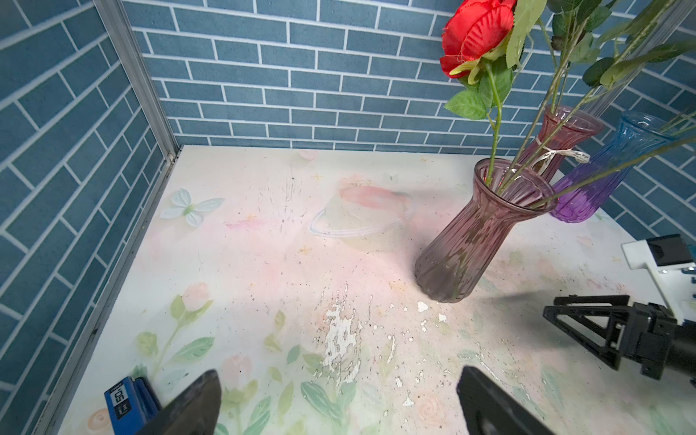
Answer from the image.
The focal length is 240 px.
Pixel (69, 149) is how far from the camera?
About 15.6 in
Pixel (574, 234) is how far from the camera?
About 23.3 in
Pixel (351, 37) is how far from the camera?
About 21.1 in
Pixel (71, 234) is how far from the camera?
About 15.5 in
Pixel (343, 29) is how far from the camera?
About 20.6 in
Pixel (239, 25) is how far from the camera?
About 19.6 in
